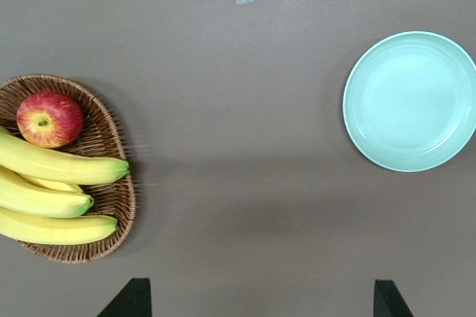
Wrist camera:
how much further does the gripper need to advance to be level with the plate at [413, 100]
In millimetres, please. Reply in plain English.
Answer:
The approach-axis offset between the TCP and the plate at [413, 100] is 386 millimetres.
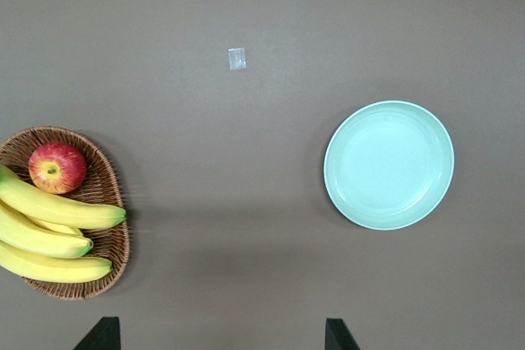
how much further does the gripper need to advance to be level with the brown woven basket at [108, 200]
In millimetres, please. Reply in plain English.
Answer:
The approach-axis offset between the TCP and the brown woven basket at [108, 200] is 376 millimetres.
